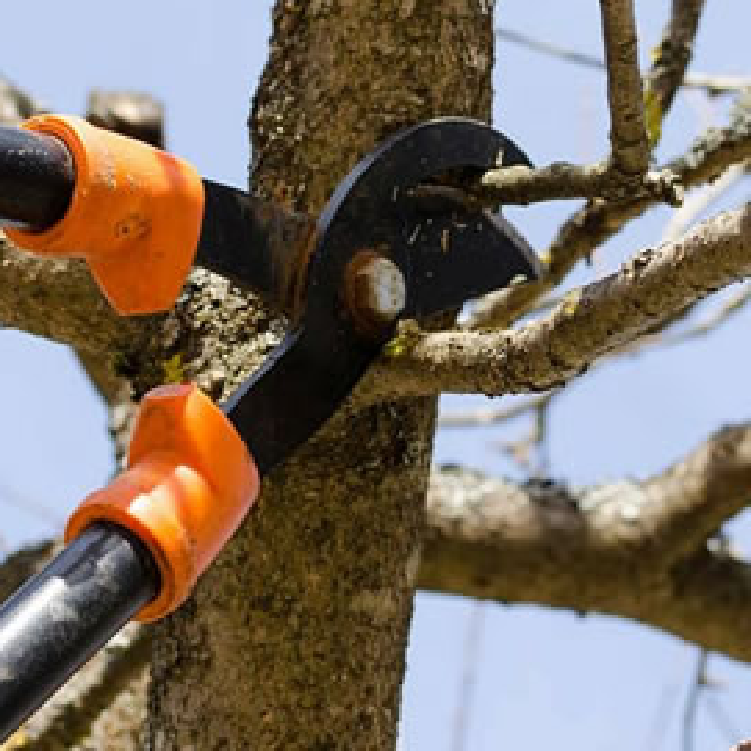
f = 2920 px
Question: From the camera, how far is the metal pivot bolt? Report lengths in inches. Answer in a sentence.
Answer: From the viewpoint of this photo, the metal pivot bolt is 32.9in away.

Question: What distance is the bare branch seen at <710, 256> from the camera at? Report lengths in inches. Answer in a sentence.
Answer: From the viewpoint of this photo, the bare branch seen at <710, 256> is 29.8in away.

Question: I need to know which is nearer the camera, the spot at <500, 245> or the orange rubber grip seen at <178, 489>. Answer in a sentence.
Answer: Weighing the spot at <500, 245> against the orange rubber grip seen at <178, 489> for camera distance, the nearer is the orange rubber grip seen at <178, 489>.

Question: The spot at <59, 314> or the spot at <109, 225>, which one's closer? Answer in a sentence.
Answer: From the camera's viewpoint, the closer of the spot at <109, 225> and the spot at <59, 314> is the spot at <109, 225>.

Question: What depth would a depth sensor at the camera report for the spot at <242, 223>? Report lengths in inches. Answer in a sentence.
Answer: The spot at <242, 223> is at a depth of 32.7in.

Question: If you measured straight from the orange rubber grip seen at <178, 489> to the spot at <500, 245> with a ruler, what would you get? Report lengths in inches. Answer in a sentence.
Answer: Taking depth into account, the orange rubber grip seen at <178, 489> and the spot at <500, 245> are 6.5in apart.

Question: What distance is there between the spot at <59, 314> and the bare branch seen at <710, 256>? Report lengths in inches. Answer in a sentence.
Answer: The segment joining the spot at <59, 314> and the bare branch seen at <710, 256> has a length of 10.4in.

